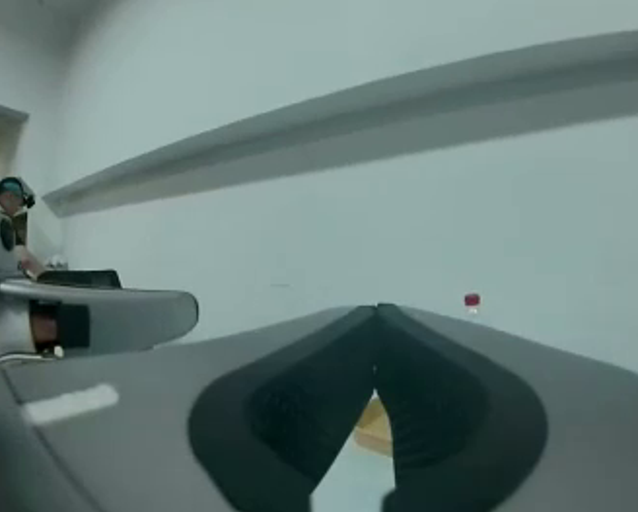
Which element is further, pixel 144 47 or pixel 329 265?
pixel 144 47

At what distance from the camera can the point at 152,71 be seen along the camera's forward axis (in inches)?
43.16

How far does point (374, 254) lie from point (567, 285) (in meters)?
0.505

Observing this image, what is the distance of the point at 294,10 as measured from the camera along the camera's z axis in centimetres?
70.2

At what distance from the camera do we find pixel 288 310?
977mm

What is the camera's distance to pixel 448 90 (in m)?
0.644

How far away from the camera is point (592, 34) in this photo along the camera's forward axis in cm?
33.3

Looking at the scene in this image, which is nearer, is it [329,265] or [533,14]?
[533,14]

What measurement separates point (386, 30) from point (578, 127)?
1.848 ft

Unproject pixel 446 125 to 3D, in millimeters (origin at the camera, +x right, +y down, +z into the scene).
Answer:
(335, -337, 673)

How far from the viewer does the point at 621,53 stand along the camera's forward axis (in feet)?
1.211

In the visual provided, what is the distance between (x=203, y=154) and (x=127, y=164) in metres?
0.426

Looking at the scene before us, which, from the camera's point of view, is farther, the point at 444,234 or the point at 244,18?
the point at 244,18

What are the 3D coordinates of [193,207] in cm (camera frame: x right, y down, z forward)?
(-51.5, -17.9, 118.8)

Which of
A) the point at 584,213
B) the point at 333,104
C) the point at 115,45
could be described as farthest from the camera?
the point at 115,45

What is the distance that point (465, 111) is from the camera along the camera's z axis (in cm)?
64.1

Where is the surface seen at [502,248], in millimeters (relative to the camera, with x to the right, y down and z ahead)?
(444, 1, 640)

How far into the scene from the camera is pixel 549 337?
1.981 ft

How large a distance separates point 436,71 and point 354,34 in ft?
0.818

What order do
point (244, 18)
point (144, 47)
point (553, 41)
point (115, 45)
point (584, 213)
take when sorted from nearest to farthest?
point (553, 41) < point (584, 213) < point (244, 18) < point (144, 47) < point (115, 45)

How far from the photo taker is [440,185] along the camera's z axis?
0.702 meters

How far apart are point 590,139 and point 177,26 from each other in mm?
1600

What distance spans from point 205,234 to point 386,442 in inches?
37.57
